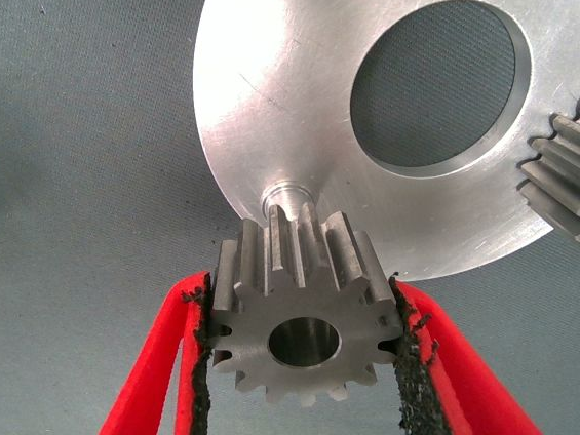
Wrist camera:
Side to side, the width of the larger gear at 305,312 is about 36 millimeters.
